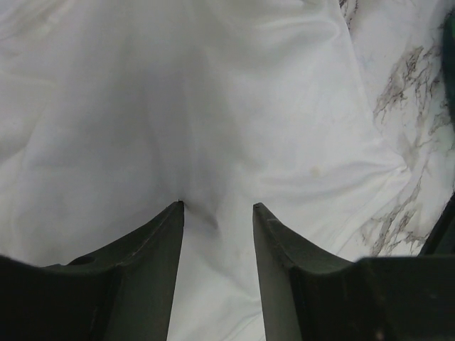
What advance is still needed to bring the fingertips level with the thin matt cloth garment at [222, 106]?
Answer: 70 mm
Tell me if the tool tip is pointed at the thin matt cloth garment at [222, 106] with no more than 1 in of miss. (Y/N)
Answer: Y
